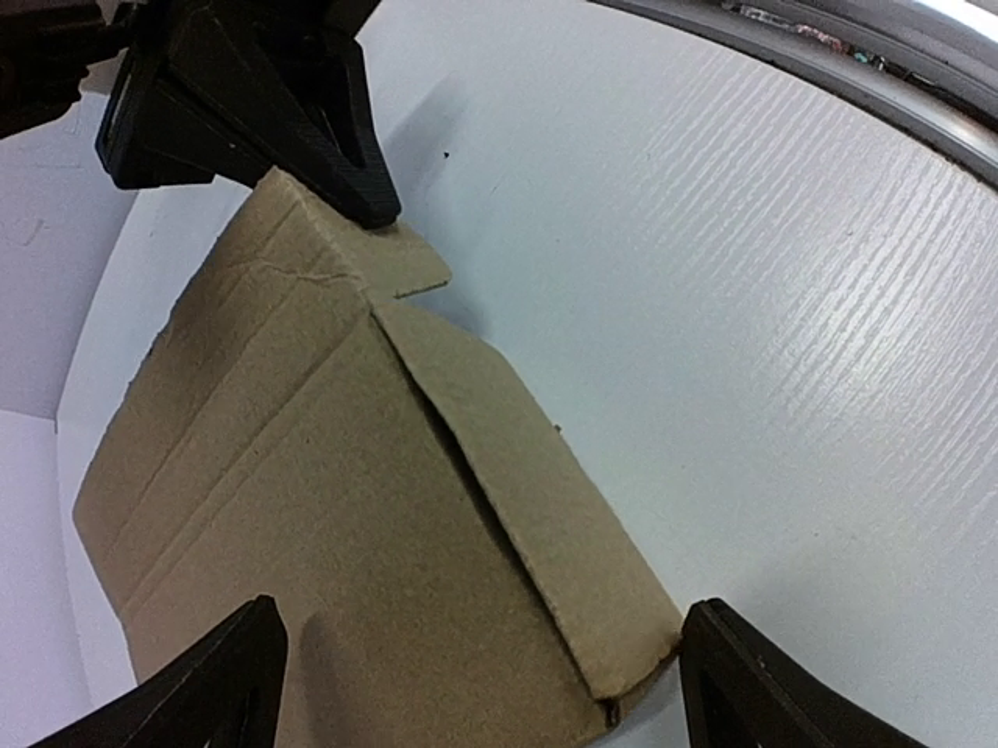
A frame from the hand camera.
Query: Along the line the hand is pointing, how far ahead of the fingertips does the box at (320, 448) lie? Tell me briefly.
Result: The box at (320, 448): 2.9 cm.
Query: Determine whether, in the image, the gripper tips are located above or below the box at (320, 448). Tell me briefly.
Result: In the image, the gripper tips are below the box at (320, 448).
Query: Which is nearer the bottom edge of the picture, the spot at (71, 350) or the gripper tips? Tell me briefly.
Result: The gripper tips are closer to the bottom edge than the spot at (71, 350).
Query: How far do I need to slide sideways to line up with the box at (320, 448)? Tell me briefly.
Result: Estimate: 3.5 cm to the left.
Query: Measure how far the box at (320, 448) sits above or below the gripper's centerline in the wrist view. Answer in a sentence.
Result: Move 2.5 cm up.
